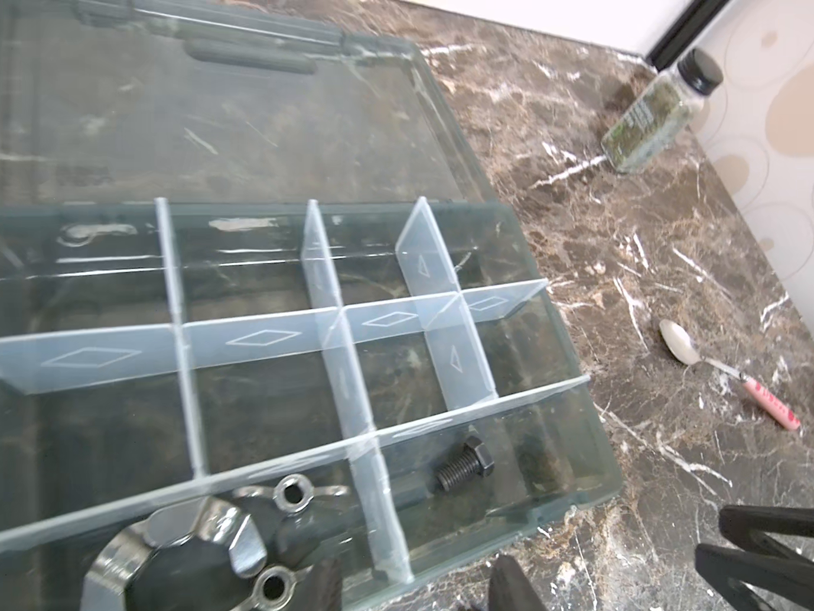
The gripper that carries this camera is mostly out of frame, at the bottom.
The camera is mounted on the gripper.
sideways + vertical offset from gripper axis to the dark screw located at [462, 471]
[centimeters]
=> It's 3.1 cm to the right and 8.0 cm down.
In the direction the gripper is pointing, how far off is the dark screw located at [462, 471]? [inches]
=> Approx. 4.9 in.
